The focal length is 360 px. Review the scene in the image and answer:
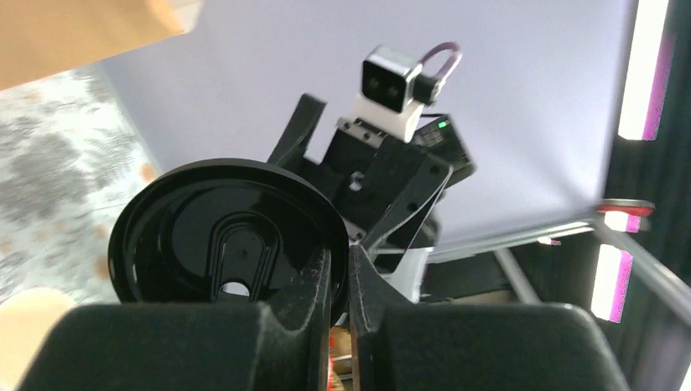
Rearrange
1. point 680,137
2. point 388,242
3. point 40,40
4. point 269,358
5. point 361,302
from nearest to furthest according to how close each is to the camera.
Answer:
point 269,358
point 361,302
point 388,242
point 40,40
point 680,137

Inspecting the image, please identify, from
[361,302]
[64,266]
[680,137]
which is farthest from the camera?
[680,137]

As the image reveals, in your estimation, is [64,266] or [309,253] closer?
[309,253]

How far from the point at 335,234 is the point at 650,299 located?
3504 mm

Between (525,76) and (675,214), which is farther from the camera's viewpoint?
(675,214)

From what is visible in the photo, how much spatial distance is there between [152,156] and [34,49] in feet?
1.190

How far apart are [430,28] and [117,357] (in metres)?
0.748

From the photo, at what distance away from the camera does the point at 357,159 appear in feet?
1.044

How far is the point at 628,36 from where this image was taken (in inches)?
26.92

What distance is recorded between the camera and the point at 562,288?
3544 mm

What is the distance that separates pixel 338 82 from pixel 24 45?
0.480 meters

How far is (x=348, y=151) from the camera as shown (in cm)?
32.3

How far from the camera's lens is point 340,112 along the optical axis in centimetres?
76.0

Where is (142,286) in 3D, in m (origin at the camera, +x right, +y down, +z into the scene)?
(-0.083, 0.037, 0.145)

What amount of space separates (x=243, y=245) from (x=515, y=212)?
2.875 ft

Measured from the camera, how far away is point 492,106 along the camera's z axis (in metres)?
0.755

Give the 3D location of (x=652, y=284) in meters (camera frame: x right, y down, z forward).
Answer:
(0.635, 0.185, 0.734)

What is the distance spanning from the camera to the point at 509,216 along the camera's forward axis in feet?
2.951

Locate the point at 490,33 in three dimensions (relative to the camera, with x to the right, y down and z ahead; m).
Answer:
(0.275, -0.307, 0.681)

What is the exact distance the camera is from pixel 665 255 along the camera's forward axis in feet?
7.530

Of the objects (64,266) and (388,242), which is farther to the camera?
(64,266)

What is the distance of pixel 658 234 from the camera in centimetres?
231.7

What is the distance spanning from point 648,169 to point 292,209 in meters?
2.942
